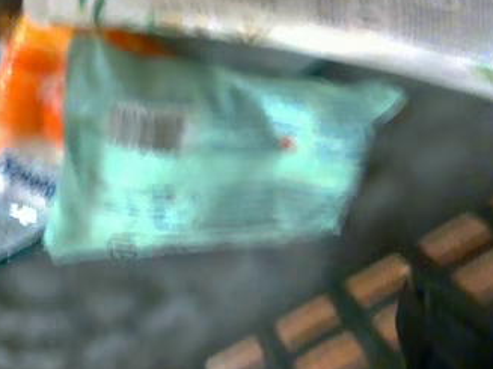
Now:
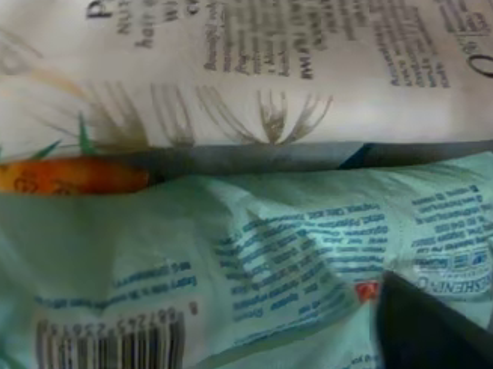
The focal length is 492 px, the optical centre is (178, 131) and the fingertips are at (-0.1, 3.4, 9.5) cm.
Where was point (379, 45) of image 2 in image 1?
out of view
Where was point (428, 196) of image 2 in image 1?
[336, 98]
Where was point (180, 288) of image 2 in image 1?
[186, 108]
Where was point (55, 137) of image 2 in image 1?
[137, 20]
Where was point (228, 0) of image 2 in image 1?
out of view
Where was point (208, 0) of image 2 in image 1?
out of view
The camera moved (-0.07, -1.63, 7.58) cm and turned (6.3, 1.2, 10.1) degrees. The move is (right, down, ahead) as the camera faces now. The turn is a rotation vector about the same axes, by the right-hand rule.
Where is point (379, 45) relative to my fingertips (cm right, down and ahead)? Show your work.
Same point in image 1: out of view, so can't triangulate
Depth by eye: about 8.2 cm
Right of the camera = (x - centre x) * depth / focal length = (379 - 178) * 8.2 / 492 = 3.3 cm
Down from the camera = (y - centre y) * depth / focal length = (45 - 131) * 8.2 / 492 = -1.4 cm
From the fingertips = (right, down, depth) - fingertips = (3.3, -1.4, 8.2) - (-0.1, 3.4, 9.5) = (3.4, -4.8, -1.3) cm
Between the fingers? no
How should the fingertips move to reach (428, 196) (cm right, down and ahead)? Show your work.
Same point in image 1: (336, 98)
Lens distortion: small
Corrected for the turn = (336, 98) rotated by (-6.3, -1.2, -10.1) degrees = (321, 126)
Shift in x = 321 - 428 = -107 px
Pixels from centre = 321 - 178 = 143 px
Depth = (focal length * move right - pixels from centre * move ahead) / shift = (492 * (-0.07) - 143 * 7.58) / (-107) = (-34.44 - 1083.94) / (-107) = -1118.38 / (-107) = 10.5 cm
Right of the camera = (x - centre x) * depth / focal length = (428 - 178) * 10.5 / 492 = 5.3 cm
Down from the camera = (y - centre y) * depth / focal length = (196 - 131) * 10.5 / 492 = 1.4 cm
From the fingertips = (right, down, depth) - fingertips = (5.3, 1.4, 10.5) - (-0.1, 3.4, 9.5) = (5.4, -2.0, 1.0) cm
Between the fingers? no
